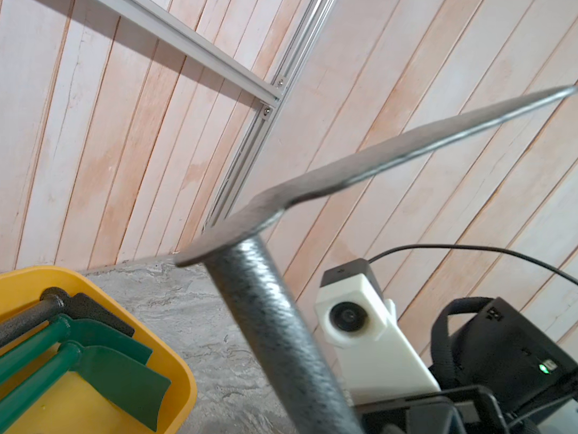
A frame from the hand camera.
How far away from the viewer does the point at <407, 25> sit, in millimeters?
749 millimeters
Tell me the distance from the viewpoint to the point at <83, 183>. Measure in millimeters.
484 millimeters
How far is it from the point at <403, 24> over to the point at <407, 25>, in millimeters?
6 millimeters
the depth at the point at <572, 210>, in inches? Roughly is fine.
27 inches
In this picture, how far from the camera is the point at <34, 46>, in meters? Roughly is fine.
0.35 meters
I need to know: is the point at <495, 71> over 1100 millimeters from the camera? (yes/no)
no
